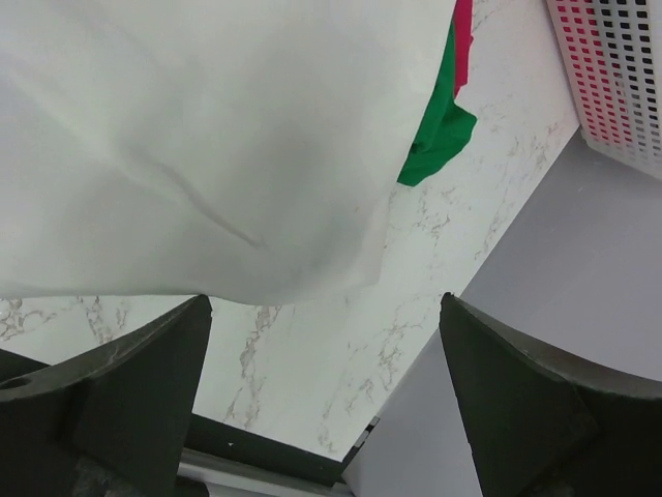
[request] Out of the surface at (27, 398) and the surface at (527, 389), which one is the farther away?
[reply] The surface at (527, 389)
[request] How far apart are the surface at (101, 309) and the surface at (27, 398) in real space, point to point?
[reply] 0.199 m
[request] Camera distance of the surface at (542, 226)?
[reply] 0.492 m
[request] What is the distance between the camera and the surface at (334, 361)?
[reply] 0.359 m
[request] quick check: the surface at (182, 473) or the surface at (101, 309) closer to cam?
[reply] The surface at (101, 309)
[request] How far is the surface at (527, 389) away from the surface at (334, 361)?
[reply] 0.286 m
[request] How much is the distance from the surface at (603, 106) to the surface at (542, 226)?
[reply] 0.151 m
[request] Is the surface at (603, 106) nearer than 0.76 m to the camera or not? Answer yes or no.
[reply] Yes
